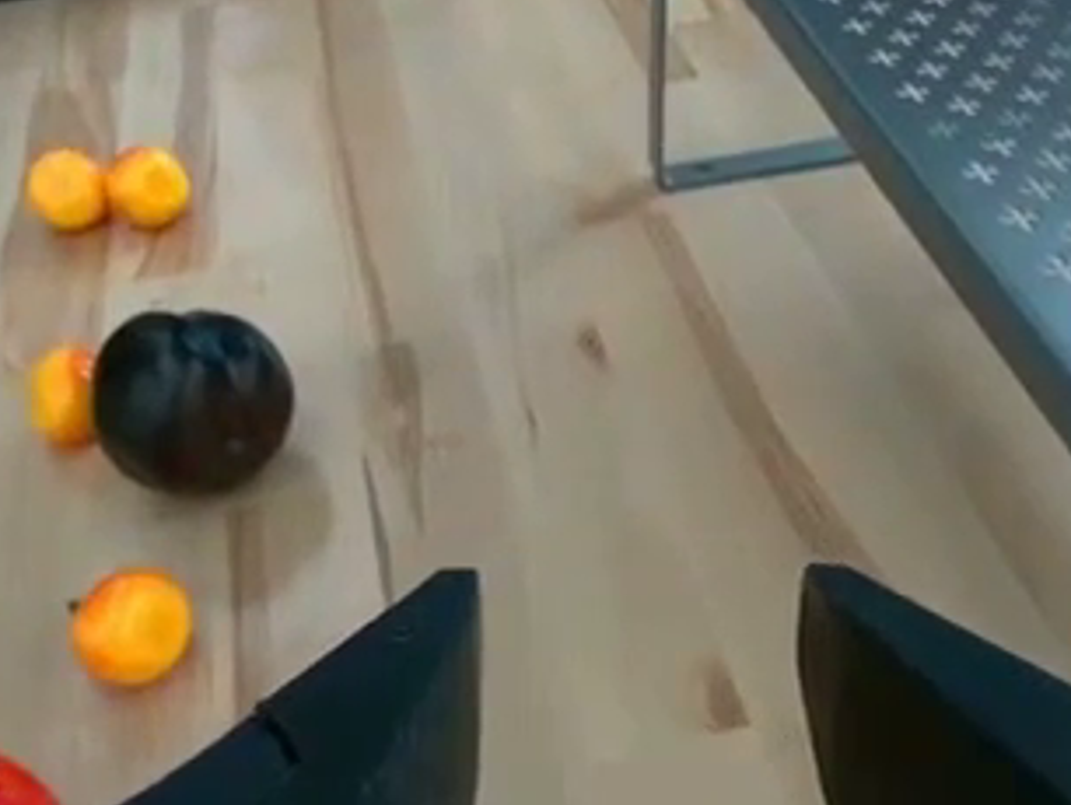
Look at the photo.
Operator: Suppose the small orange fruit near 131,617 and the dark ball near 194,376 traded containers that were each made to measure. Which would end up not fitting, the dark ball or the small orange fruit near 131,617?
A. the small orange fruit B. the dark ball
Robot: B.
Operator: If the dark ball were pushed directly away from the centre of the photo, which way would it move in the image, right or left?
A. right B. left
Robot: B.
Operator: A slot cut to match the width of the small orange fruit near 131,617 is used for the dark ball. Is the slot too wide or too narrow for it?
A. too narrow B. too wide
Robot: A.
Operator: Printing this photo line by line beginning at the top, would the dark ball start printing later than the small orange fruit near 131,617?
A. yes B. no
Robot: B.
